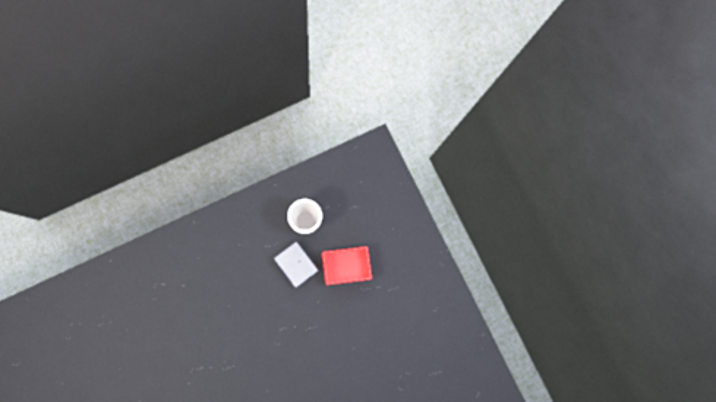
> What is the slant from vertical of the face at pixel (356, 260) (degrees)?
~90 degrees
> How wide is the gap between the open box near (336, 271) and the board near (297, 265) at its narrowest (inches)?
~0.5 inches
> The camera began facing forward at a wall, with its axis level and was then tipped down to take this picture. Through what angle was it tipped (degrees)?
~79 degrees
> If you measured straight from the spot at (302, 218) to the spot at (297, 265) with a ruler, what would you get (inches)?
~3.2 inches
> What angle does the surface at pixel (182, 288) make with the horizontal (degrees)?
~0 degrees
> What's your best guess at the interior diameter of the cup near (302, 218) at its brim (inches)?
~1.9 inches
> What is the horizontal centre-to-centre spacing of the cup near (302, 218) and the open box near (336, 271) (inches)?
~4.1 inches
